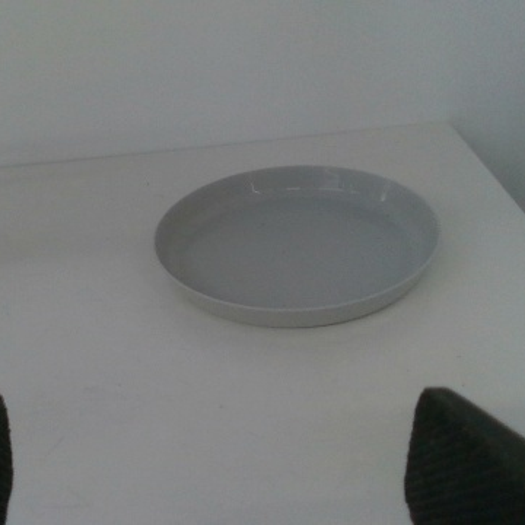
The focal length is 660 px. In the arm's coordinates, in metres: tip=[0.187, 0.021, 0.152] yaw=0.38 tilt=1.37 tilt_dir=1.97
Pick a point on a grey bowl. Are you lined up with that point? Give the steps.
Grey bowl: pixel (299, 239)
Where the gripper would land if it went straight down: below the image
Offset right in the image ≈ 0.067 m
Offset up in the image ≈ 0.313 m
Image right, in the arm's axes = (cos(yaw), sin(yaw)) = (cos(0.38), sin(0.38)) = (0.929, 0.371)
Image up, in the arm's axes = (-sin(yaw), cos(yaw)) = (-0.371, 0.929)
Move = offset right × image right + offset up × image up = 0.067 × (0.929, 0.371) + 0.313 × (-0.371, 0.929) = (-0.054, 0.316) m
Goal = tip + move = (0.187, 0.021) + (-0.054, 0.316) = (0.133, 0.337) m
Distance to move = √((-0.054)² + 0.316²) = 0.321 m
Lined up (within 0.02 m)? 0.321 ≥ 0.02, so no
